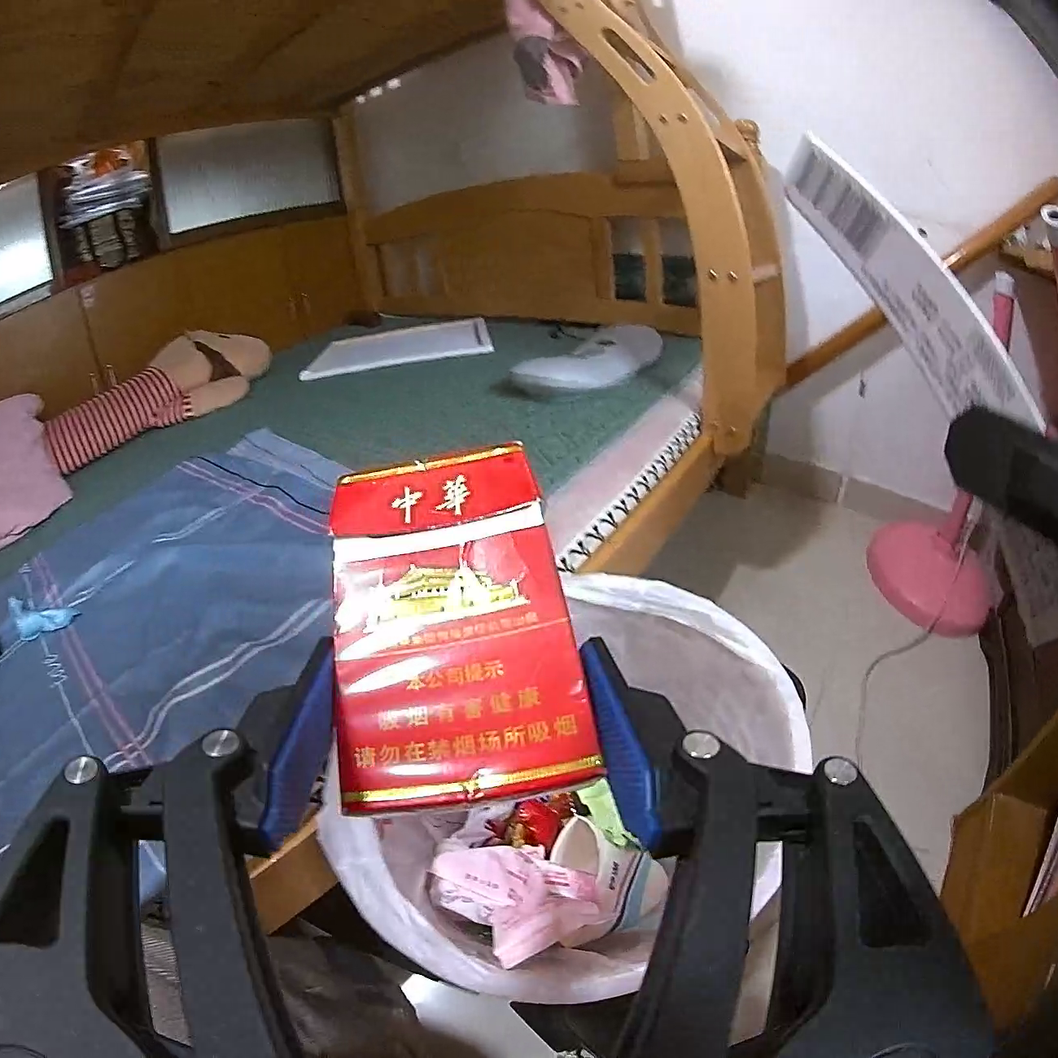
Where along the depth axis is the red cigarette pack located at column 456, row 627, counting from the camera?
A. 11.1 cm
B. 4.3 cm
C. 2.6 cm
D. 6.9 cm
A.
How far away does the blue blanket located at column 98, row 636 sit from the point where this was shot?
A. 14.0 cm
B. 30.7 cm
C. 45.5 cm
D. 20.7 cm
C.
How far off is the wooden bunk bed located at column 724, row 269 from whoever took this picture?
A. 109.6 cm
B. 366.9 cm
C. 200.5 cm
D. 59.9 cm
D.
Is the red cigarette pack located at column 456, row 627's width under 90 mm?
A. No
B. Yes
B.
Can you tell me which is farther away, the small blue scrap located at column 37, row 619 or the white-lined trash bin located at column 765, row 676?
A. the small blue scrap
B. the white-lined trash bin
A.
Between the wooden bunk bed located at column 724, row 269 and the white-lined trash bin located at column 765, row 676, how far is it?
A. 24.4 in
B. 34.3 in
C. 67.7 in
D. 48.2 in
A.
